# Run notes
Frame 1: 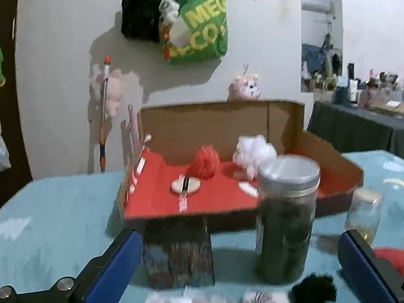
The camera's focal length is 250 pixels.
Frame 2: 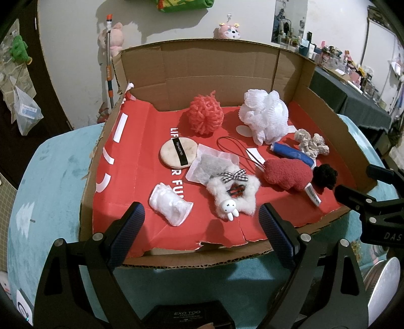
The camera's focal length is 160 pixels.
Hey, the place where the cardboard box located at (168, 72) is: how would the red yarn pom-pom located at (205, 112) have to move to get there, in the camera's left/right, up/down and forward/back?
Left: 5.9 cm; up: 8.3 cm; forward: 2.7 cm
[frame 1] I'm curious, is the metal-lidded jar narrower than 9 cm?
Yes
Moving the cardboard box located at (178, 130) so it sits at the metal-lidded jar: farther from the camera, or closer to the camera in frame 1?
Closer
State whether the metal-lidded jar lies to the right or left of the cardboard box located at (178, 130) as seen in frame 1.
Right
